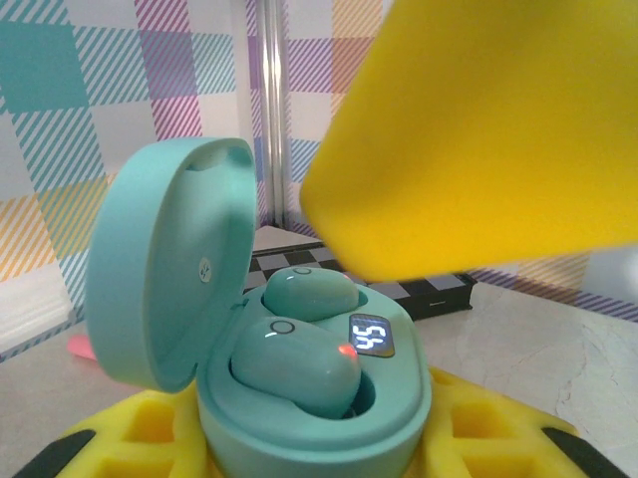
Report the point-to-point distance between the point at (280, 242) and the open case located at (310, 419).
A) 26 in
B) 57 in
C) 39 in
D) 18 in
A)
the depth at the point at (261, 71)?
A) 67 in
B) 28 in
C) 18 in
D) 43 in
B)
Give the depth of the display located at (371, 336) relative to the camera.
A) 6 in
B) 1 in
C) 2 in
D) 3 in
D)
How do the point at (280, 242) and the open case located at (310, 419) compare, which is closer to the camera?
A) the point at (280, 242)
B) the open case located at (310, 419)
B)
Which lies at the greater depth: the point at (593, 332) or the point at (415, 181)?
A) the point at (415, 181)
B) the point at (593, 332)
B)
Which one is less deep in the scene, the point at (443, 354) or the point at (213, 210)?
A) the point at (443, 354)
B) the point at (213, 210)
B)
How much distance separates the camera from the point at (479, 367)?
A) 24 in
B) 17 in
B)
